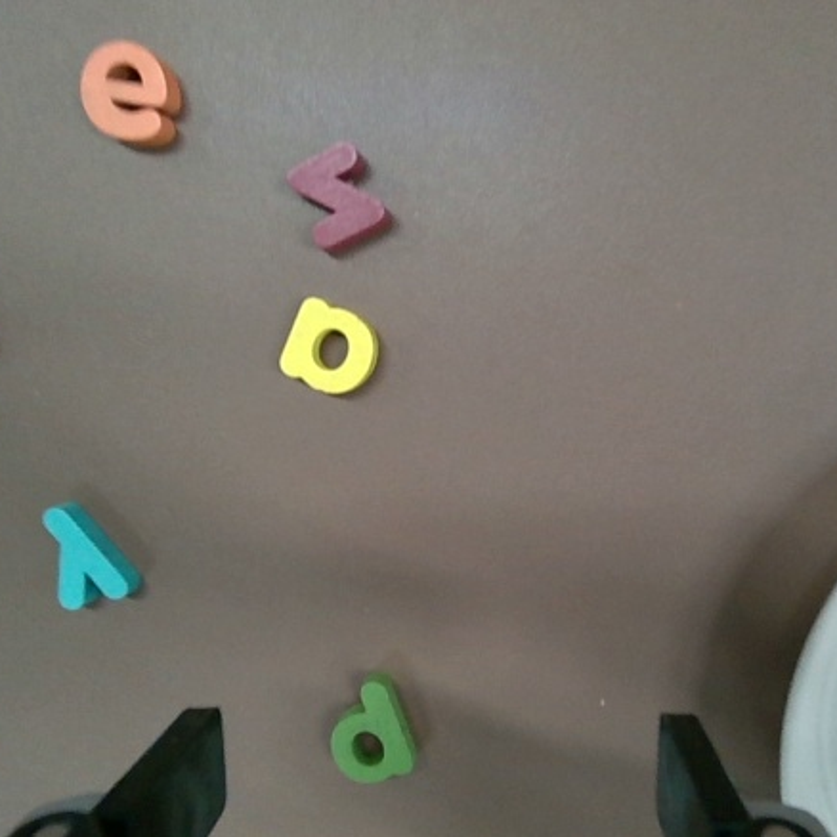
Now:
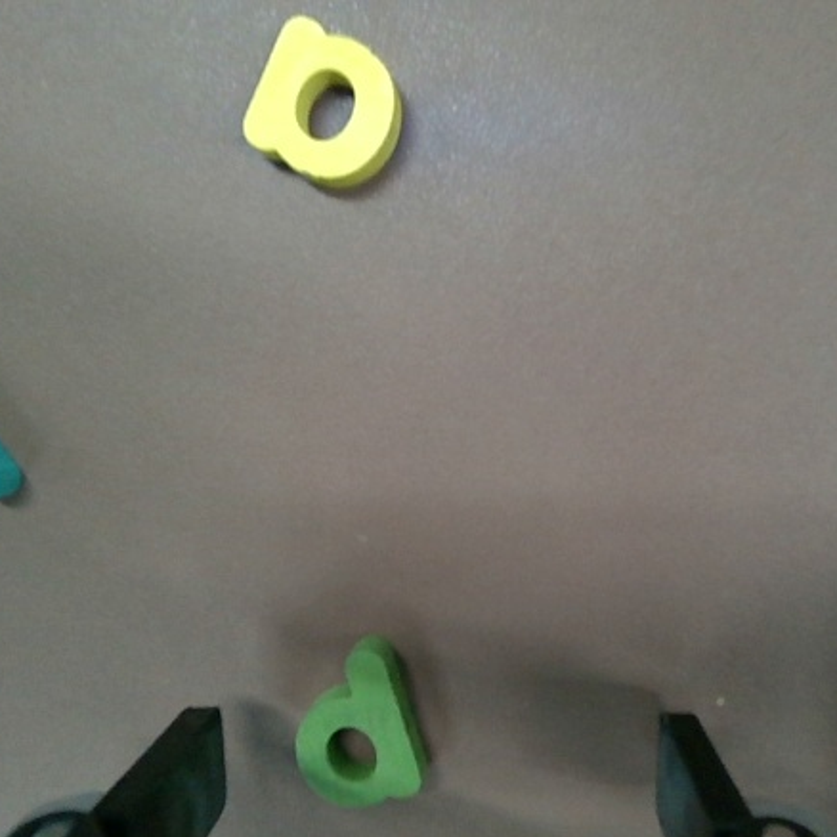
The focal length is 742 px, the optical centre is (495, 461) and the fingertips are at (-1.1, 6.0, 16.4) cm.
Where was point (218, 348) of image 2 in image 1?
[267, 492]
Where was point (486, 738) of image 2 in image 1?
[454, 736]
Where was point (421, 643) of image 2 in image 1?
[411, 676]
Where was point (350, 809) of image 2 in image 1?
[369, 783]
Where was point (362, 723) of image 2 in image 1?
[373, 728]
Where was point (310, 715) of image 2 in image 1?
[339, 725]
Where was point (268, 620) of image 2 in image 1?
[309, 665]
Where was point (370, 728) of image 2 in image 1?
[378, 732]
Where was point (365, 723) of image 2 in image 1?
[375, 728]
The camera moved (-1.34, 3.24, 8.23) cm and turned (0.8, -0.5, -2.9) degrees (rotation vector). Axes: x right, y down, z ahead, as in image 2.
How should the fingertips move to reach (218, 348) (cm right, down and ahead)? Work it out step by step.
In image 1: (267, 492)
Lens distortion: small
With the camera's turn undone = (267, 492) rotated by (-0.8, 0.5, 2.9) degrees = (272, 491)
Shift in y = 491 − 348 = 143 px
Pixels from centre = 491 − 461 = 30 px
Depth = (focal length × move down − pixels from centre × move ahead) / shift = (742 × 3.24 − 30 × 8.23) / 143 = (2404.08 − 246.9) / 143 = 2157.18 / 143 = 15.1 cm
Right of the camera = (x − centre x) × depth / focal length = (218 − 495) × 15.1 / 742 = -5.6 cm
Down from the camera = (y − centre y) × depth / focal length = (348 − 461) × 15.1 / 742 = -2.3 cm
From the fingertips = (right, down, depth) − fingertips = (-5.6, -2.3, 15.1) − (-1.1, 6.0, 16.4) = (-4.5, -8.3, -1.3) cm
Between the fingers? no
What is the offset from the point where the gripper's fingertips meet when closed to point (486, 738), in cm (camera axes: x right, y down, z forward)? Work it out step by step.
In image 1: (454, 736)
Lens distortion: small
With the camera's turn undone = (454, 736) rotated by (-0.8, 0.5, 2.9) degrees = (446, 745)
Shift in x = 446 − 486 = -40 px
Pixels from centre = 446 − 495 = -49 px
Depth = (focal length × move right − pixels from centre × move ahead) / shift = (742 × (-1.34) − (-49) × 8.23) / (-40) = (-994.28 − (-403.27)) / (-40) = -591.01 / (-40) = 14.8 cm
Right of the camera = (x − centre x) × depth / focal length = (486 − 495) × 14.8 / 742 = -0.2 cm
Down from the camera = (y − centre y) × depth / focal length = (738 − 461) × 14.8 / 742 = 5.5 cm
From the fingertips = (right, down, depth) − fingertips = (-0.2, 5.5, 14.8) − (-1.1, 6.0, 16.4) = (0.9, -0.5, -1.6) cm
Between the fingers? yes
